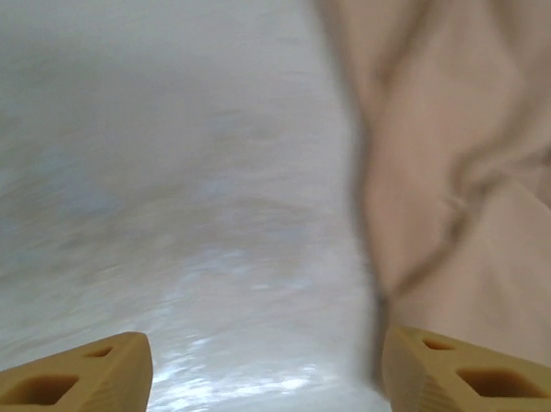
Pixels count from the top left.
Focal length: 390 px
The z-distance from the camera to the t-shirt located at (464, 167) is 0.244 m.
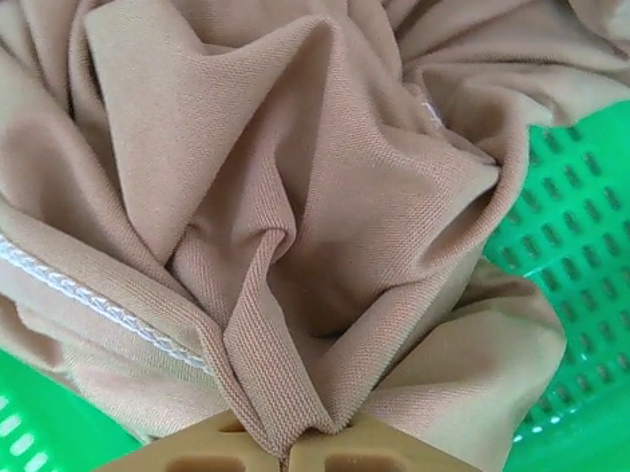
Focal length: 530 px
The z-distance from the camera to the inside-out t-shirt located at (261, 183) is 0.097 m.
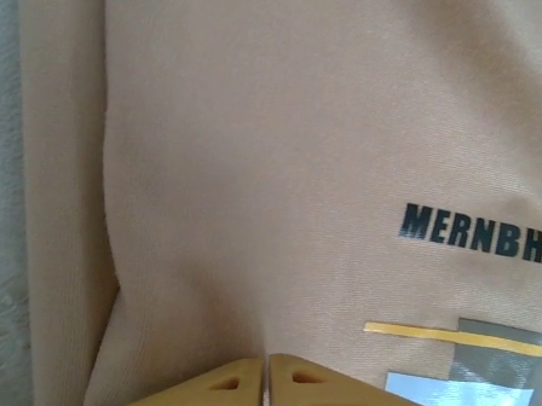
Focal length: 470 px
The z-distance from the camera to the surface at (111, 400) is 0.084 m.
